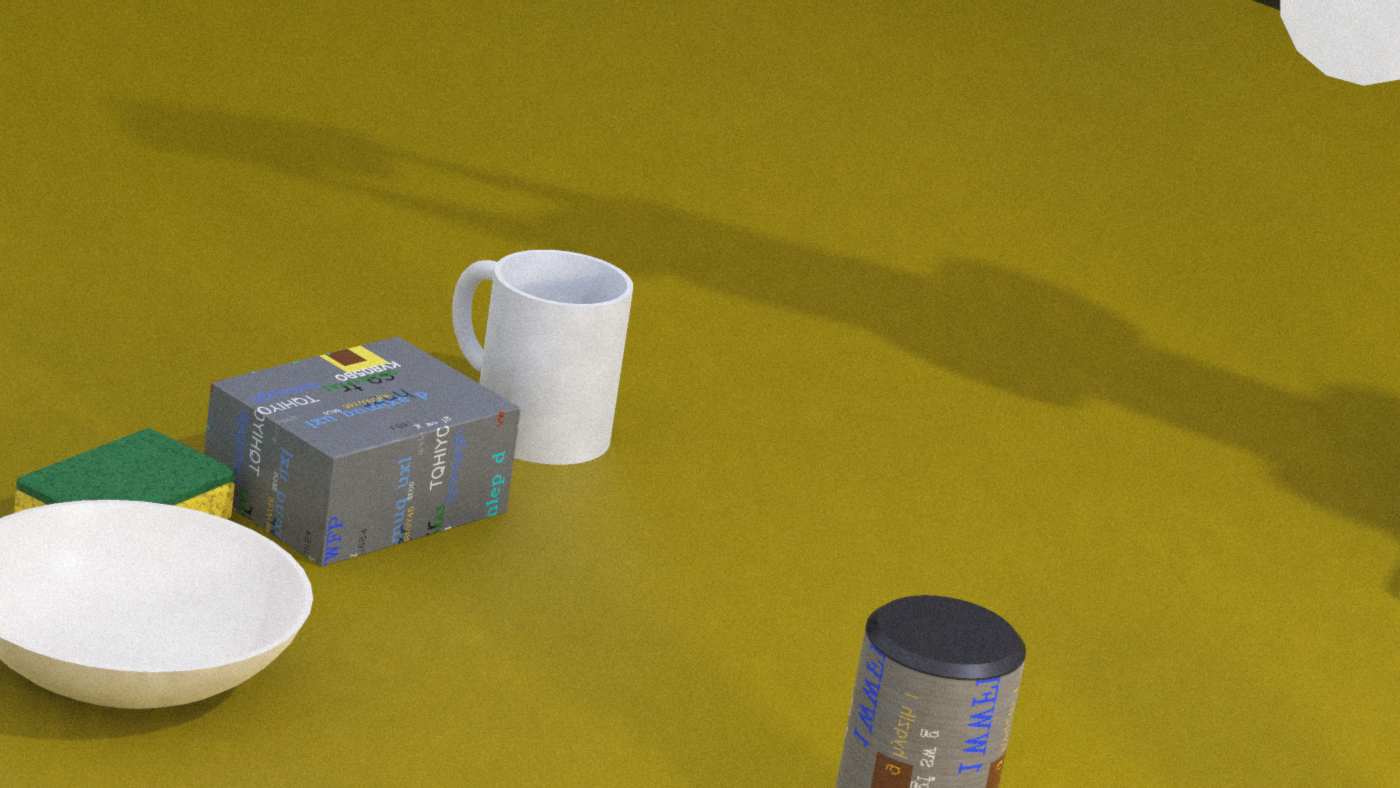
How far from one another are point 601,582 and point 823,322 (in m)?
0.372

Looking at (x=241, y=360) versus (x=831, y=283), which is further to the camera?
(x=831, y=283)

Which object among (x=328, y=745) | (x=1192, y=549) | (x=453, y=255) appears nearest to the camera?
(x=328, y=745)

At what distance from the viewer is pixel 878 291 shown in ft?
7.049

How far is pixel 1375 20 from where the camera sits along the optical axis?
5.866 feet

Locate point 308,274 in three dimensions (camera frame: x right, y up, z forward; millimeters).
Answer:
(-216, 66, 2050)

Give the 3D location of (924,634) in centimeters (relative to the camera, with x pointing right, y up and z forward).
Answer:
(9.1, -9.7, 149.9)

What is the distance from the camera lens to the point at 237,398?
69.23 inches

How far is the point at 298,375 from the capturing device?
1.790 meters

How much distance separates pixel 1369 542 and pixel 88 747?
71.4 cm

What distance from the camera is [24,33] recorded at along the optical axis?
2.331m

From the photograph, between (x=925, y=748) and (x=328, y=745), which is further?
(x=328, y=745)

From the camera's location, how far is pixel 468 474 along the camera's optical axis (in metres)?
1.787

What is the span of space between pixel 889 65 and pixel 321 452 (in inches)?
35.03

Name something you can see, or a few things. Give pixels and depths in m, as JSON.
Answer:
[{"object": "box", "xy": [362, 448], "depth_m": 1.728}]

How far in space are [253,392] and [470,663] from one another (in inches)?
7.36

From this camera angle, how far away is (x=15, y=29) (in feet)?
7.661

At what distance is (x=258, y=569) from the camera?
166.3cm
